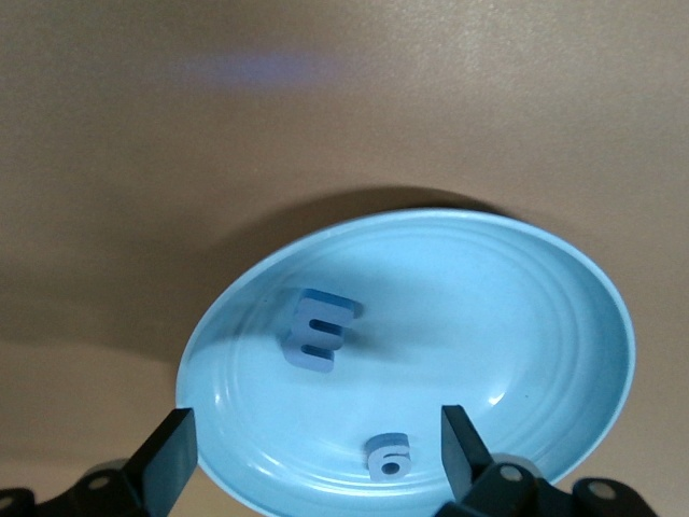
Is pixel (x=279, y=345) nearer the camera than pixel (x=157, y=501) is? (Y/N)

N

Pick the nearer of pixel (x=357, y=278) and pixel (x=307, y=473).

pixel (x=357, y=278)

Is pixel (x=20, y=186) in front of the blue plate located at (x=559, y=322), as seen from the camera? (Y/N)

Y

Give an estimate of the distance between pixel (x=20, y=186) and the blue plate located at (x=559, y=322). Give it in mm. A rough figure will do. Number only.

224

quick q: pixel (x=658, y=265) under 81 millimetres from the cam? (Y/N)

N

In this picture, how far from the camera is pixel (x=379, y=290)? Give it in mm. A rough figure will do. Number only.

175

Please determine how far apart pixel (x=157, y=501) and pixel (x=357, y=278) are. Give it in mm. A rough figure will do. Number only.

100

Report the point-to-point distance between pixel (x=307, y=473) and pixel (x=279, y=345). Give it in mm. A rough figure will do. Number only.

88

